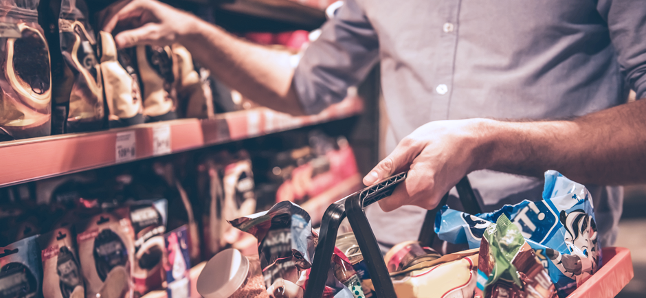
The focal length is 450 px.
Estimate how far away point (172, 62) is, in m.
1.093
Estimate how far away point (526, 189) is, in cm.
91.9
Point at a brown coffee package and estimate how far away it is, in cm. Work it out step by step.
Location: (120, 84)
Edges: (110, 33), (128, 125)
Apparent span = √((128 − 110)² + (125 − 33)²) = 94 px
Actual span ≈ 19.0 cm
Distance = focal length × actual span ÷ apparent span = 450 × 19.0 ÷ 94 = 91.0 cm
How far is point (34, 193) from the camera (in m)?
0.910
